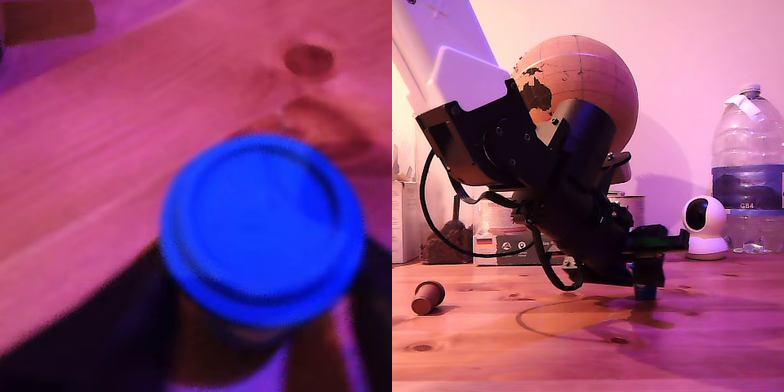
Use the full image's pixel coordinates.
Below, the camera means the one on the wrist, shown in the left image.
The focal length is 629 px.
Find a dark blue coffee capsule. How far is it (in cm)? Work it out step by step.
Location: (262, 230)
Opposite edges: (195, 298), (330, 163)
Size in pixels = sqrt((330 - 195)^2 + (298 - 163)^2) = 191 px
True size ≈ 3.1 cm
Distance = focal length * true size / size in pixels = 629 * 3.1 / 191 = 10.2 cm
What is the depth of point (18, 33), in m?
0.181
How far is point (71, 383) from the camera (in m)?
0.076
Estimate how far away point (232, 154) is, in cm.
10.5
